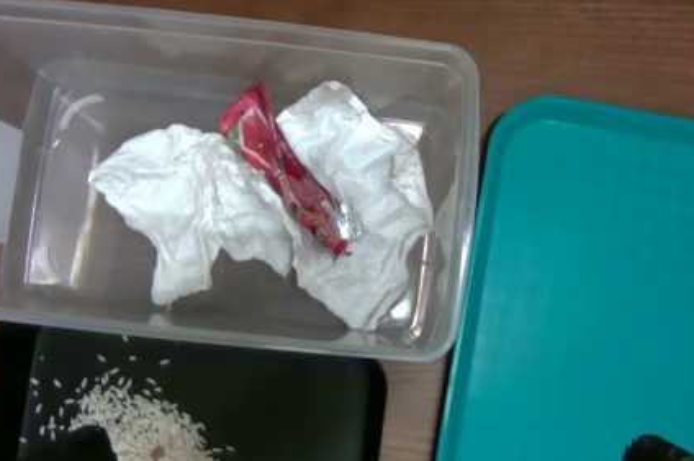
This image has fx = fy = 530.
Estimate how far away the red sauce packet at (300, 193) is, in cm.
36.6
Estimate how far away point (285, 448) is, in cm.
39.0
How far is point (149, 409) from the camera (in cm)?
38.9
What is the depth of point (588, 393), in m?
0.398
